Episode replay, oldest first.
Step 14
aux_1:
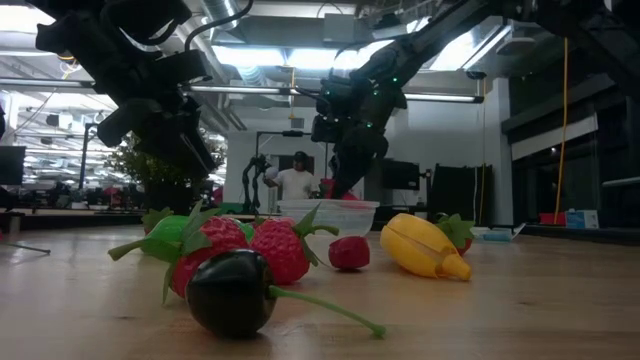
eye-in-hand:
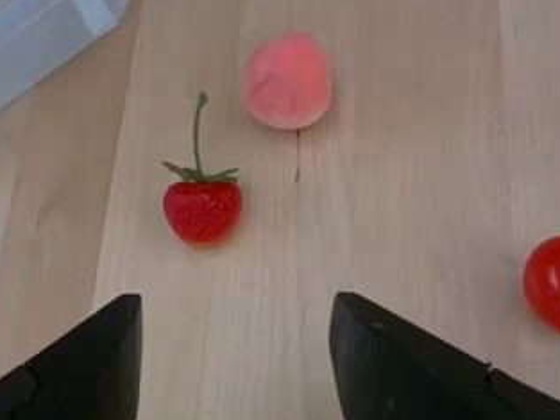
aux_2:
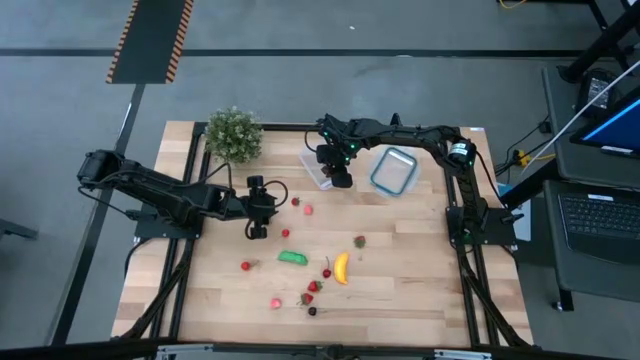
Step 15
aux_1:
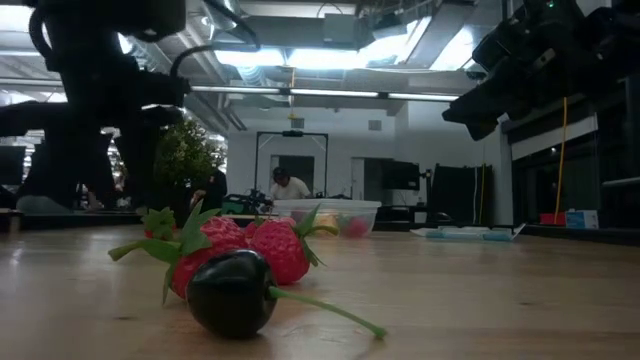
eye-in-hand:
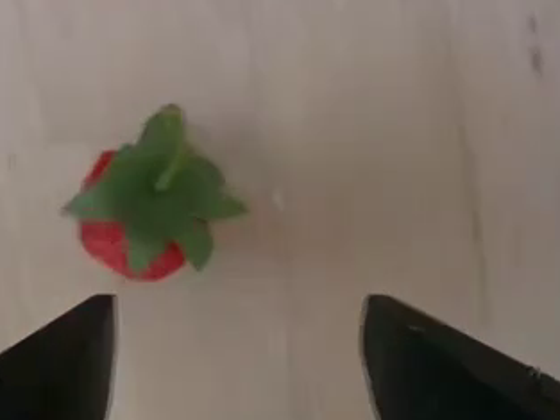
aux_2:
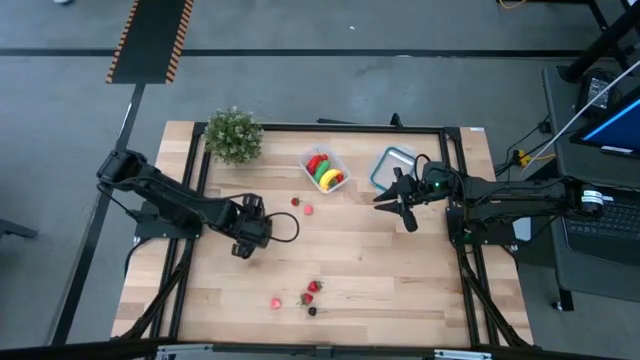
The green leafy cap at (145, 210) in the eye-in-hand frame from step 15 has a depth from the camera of one hundred twenty-six millimetres.
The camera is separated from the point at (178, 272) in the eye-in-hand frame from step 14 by two hundred three millimetres.
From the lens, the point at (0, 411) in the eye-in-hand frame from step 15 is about fifty-nine millimetres away.
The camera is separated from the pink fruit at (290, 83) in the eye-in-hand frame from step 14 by one hundred ninety-five millimetres.
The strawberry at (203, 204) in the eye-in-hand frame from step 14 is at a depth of one hundred ninety-three millimetres.
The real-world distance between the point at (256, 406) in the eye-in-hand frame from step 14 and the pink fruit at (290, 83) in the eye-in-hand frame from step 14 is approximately one hundred five millimetres.
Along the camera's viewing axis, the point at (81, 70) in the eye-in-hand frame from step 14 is two hundred forty-seven millimetres out.
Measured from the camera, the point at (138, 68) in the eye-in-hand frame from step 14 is two hundred thirty-nine millimetres away.
